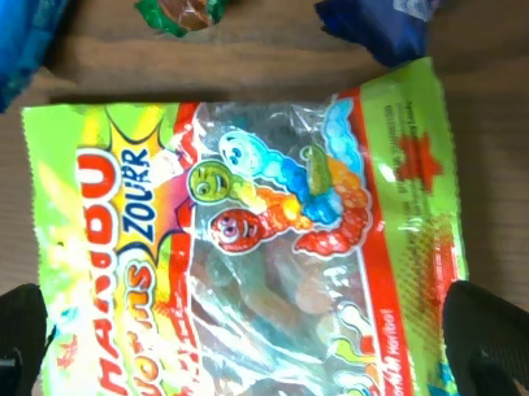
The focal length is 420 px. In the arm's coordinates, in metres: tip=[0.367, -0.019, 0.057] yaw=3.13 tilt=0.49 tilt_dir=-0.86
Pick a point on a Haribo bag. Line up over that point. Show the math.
Haribo bag: at (251, 256)
Spot straight below the gripper: (288, 254)
Offset right in the picture ≈ -0.013 m
Offset up in the picture ≈ -0.002 m
Picture right, in the arm's axes = (cos(yaw), sin(yaw)) = (cos(3.13), sin(3.13)) = (-1.000, 0.012)
Picture up, in the arm's axes = (-sin(yaw), cos(yaw)) = (-0.012, -1.000)
Move = offset right * picture right + offset up * picture up = -0.013 * (-1.000, 0.012) + (-0.002) * (-0.012, -1.000) = (0.013, 0.002) m
Target = tip + move = (0.367, -0.019) + (0.013, 0.002) = (0.380, -0.017) m
Length of the move = sqrt(0.013^2 + 0.002^2) = 0.013 m
Lined up before the move (within 0.02 m)? 0.013 < 0.02, so yes
